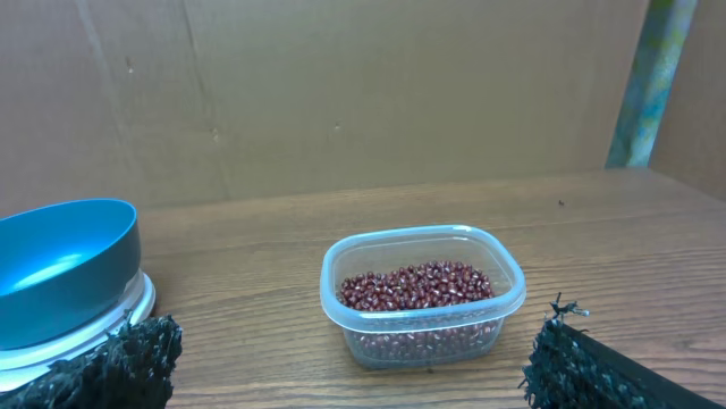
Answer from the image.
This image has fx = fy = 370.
Estimate how much forward motion is left before the fingertips draw even with the white scale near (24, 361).
Options: 6 centimetres | 9 centimetres | 14 centimetres | 20 centimetres
-> 14 centimetres
Estimate how much forward motion is left before the fingertips draw even with the blue bowl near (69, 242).
Options: 16 centimetres | 42 centimetres | 26 centimetres | 10 centimetres
-> 26 centimetres
Left/right offset of the blue bowl with respect to the end effector?
Options: right by 31 centimetres | left by 31 centimetres
-> left by 31 centimetres
In which lateral direction, left or right, does the white scale sit relative to the gripper?
Options: left | right
-> left
